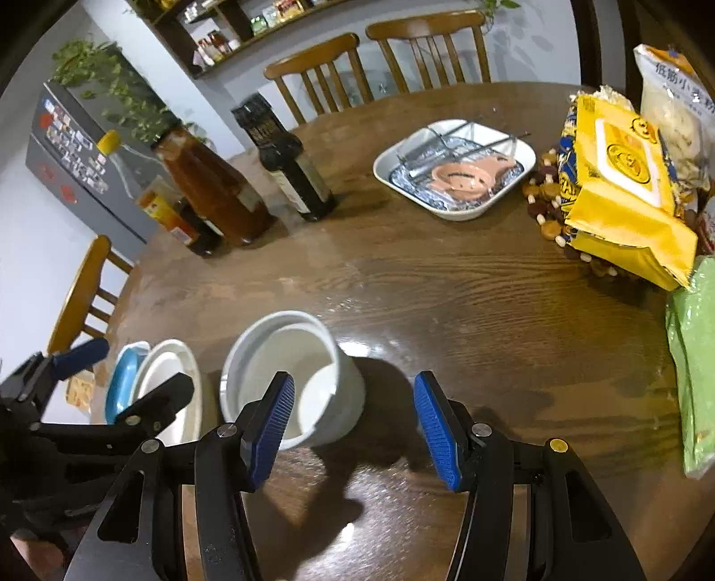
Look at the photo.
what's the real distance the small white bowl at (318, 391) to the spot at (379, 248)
I get 13.3 centimeters.
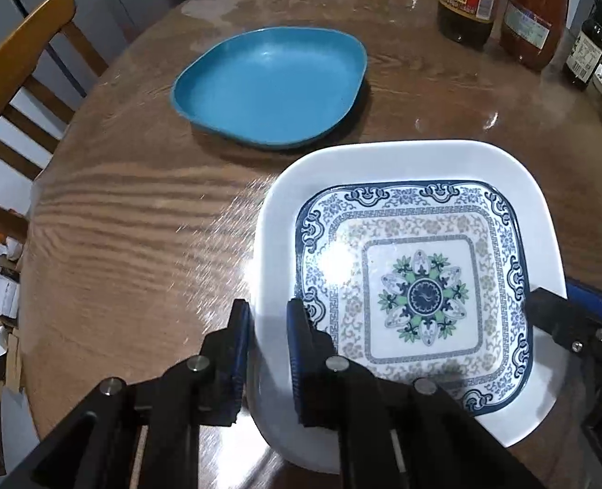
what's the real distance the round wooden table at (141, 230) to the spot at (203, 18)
I get 29.6 centimeters.
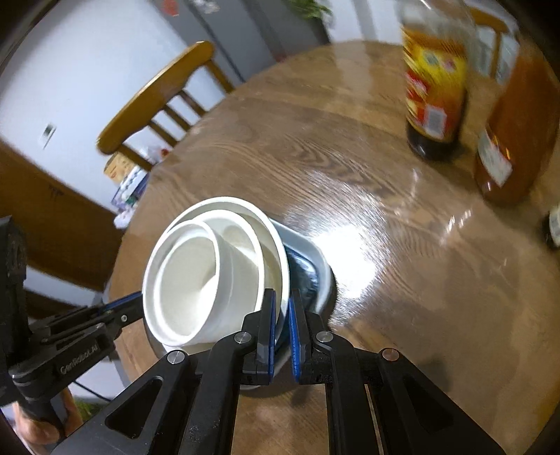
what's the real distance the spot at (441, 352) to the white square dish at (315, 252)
I get 13.7 centimeters.
